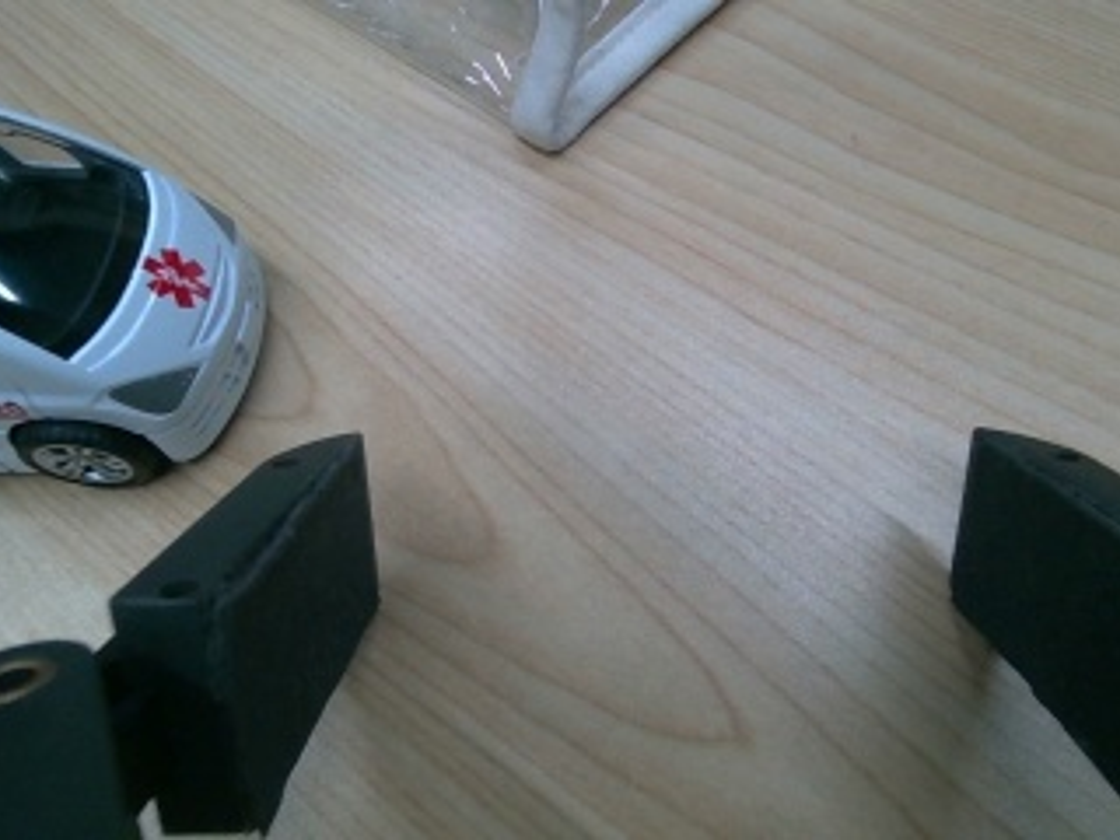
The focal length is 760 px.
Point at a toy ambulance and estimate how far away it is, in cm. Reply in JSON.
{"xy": [64, 292], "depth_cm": 9.1}
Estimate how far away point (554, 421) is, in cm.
11.6
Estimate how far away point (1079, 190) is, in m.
0.139
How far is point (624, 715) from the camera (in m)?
0.095
